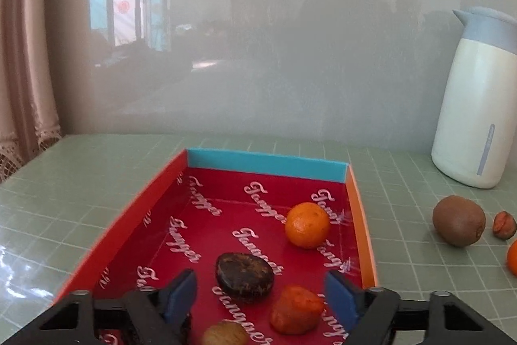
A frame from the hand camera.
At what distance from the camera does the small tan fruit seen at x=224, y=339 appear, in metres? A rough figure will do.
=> 0.15
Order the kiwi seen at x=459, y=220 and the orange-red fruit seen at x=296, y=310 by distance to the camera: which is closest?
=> orange-red fruit
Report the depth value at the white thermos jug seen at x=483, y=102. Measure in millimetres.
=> 303
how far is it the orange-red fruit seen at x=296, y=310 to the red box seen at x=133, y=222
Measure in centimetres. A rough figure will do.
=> 13
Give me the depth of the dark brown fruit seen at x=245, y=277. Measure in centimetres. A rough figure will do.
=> 19
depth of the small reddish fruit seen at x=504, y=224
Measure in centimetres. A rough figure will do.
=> 25
